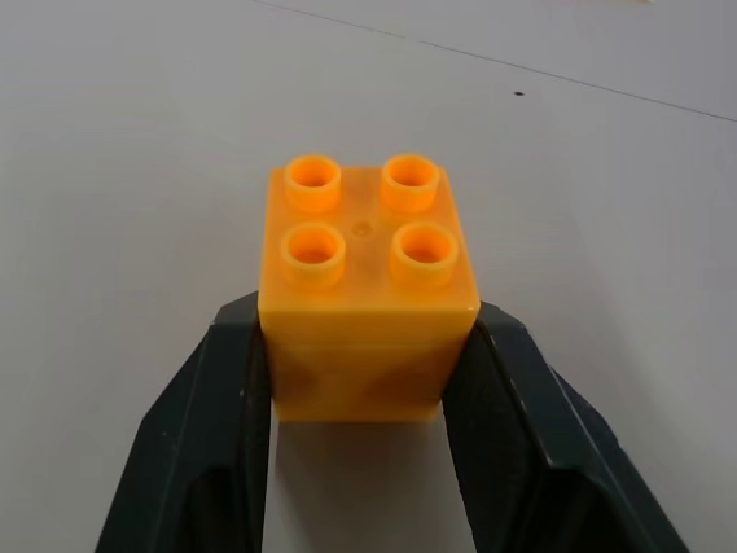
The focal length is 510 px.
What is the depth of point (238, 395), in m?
0.06
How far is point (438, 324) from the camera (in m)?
0.07
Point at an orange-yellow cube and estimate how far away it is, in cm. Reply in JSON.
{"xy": [369, 302], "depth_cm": 7.2}
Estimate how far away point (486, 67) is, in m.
0.18
